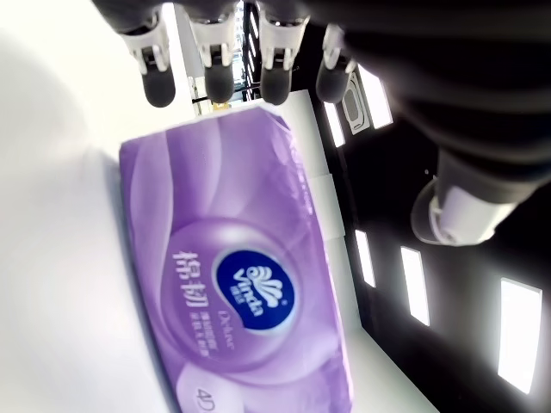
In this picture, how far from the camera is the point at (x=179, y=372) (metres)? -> approximately 0.110 m
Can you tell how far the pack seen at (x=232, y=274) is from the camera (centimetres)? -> approximately 11.5 cm
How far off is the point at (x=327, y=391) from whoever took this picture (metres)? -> approximately 0.115 m
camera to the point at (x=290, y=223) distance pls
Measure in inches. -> approximately 4.7 in
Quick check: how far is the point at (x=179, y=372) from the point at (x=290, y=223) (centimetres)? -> approximately 6.4 cm
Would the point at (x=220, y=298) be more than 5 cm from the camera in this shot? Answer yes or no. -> yes
